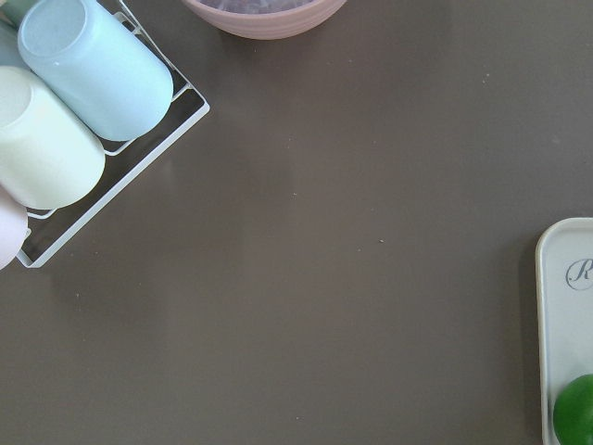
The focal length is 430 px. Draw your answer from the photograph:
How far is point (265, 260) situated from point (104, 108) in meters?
0.182

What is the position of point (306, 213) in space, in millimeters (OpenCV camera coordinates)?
(9, -10, 395)

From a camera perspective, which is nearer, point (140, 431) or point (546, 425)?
point (546, 425)

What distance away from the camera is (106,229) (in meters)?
0.403

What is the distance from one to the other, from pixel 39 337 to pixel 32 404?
0.197 ft

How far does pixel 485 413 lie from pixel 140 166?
0.379m

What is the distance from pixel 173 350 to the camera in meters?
0.389

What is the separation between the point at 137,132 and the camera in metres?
0.318

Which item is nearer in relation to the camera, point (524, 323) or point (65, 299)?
point (524, 323)

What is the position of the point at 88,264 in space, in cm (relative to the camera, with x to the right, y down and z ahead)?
(-19.4, 3.7, 40.1)

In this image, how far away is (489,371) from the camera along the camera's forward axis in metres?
0.372

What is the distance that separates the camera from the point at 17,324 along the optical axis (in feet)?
1.308

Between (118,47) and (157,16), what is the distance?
17.8 cm

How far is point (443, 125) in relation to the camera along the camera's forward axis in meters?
0.396

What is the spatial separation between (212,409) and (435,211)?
0.872ft

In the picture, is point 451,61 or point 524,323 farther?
point 451,61

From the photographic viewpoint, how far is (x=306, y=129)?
0.403 m

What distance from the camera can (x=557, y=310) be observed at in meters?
0.373

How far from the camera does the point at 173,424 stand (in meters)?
0.382

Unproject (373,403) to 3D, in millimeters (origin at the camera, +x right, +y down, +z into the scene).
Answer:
(67, 155, 375)

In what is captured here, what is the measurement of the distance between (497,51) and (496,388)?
0.304m
